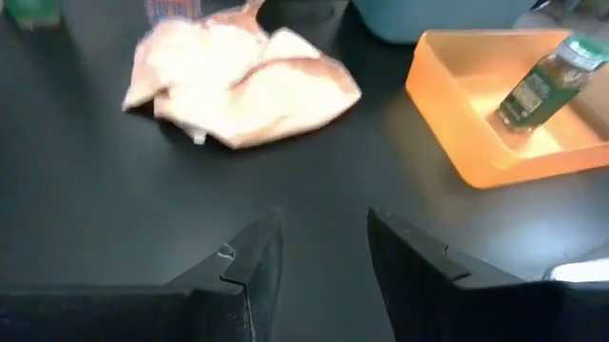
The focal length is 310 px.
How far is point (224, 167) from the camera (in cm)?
29.4
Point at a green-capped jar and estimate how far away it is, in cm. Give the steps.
Pixel: (559, 76)
Edge pixels: (535, 65), (570, 100)
Apparent size = sqrt((570 - 535)**2 + (100 - 65)**2) = 49 px
Actual size ~ 5.4 cm
Distance = focal length * actual size / apparent size = 310 * 5.4 / 49 = 34.2 cm
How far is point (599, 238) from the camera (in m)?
0.310
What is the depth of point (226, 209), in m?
0.270
